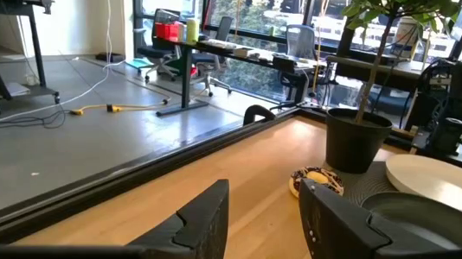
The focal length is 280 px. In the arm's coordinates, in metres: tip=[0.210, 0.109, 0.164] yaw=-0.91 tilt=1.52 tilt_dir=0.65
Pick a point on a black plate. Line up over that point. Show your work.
Black plate: pixel (440, 224)
Going straight down, the gripper lands: below the picture
Error right in the picture ≈ 0.307 m
Error up in the picture ≈ 0.232 m
Picture right, in the arm's axes = (cos(yaw), sin(yaw)) = (cos(-0.91), sin(-0.91)) = (0.614, -0.790)
Picture up, in the arm's axes = (-sin(yaw), cos(yaw)) = (0.790, 0.614)
Move = error right * picture right + error up * picture up = 0.307 * (0.614, -0.790) + 0.232 * (0.790, 0.614) = (0.372, -0.100) m
New position = tip + move = (0.210, 0.109) + (0.372, -0.100) = (0.582, 0.009) m
Distance to move = sqrt(0.372^2 + (-0.100)^2) = 0.385 m
Lined up before the move (within 0.02 m)? 0.385 >= 0.02, so no
